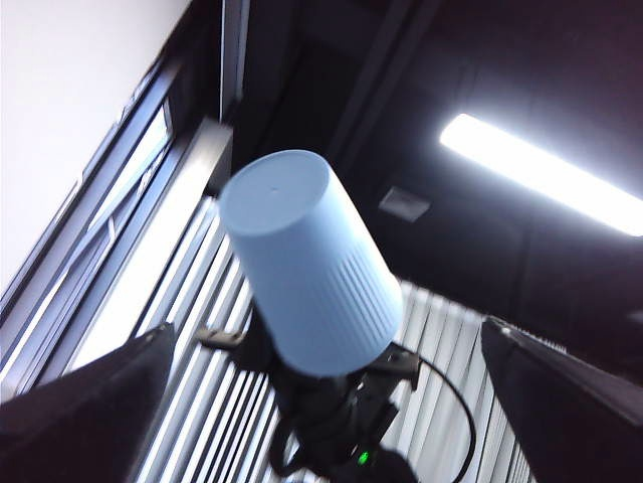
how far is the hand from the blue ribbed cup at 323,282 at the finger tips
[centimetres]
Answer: 9.9
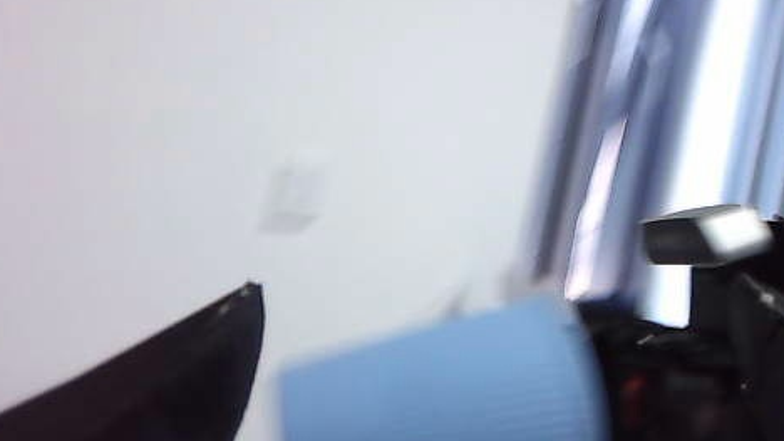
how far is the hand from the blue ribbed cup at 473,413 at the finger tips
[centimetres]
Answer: 17.2
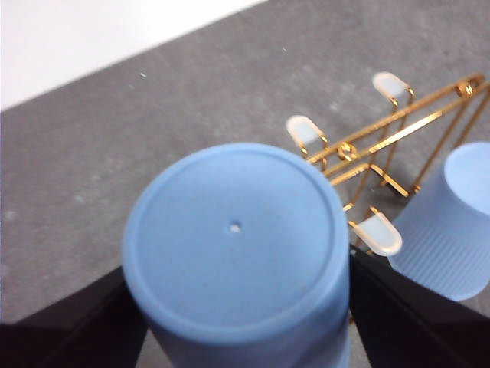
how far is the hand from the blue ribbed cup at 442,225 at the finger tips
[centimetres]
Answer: 16.1
